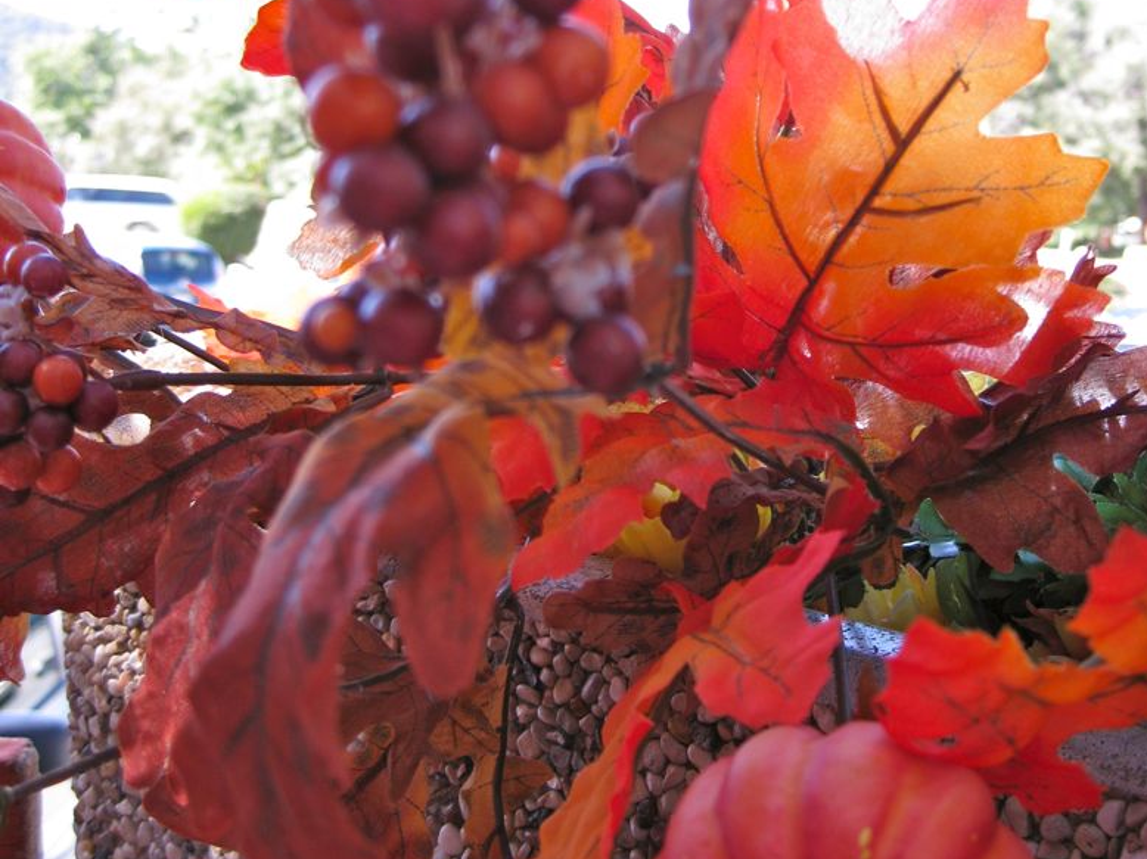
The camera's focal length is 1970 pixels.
[request] What's the distance from my viewpoint to the brown leaf @ 1041,429? (Unit: inches) Answer in JSON.
[reply] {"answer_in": 19}
[request] Based on this photo, what's the distance between the cluster of artificial grape @ 462,120 and the brown leaf @ 1041,429? (Unit: inches) Answer in JSON.
[reply] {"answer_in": 10}
[request] Does the red maple leaf @ 581,833 appear deeper in the image than the orange autumn leaf @ 307,619? Answer in JSON.
[reply] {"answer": true}
[request] Could you figure out which of the cluster of artificial grape @ 462,120 and the surface at 805,802 is farther away? Answer in JSON.
[reply] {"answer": "surface at 805,802"}
[request] What's the depth to the surface at 451,71? (Unit: inches) Answer in JSON.
[reply] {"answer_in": 11}
[request] Guess how far the surface at 329,840 is from the lens. (Unit: inches) Answer in JSON.
[reply] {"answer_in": 13}
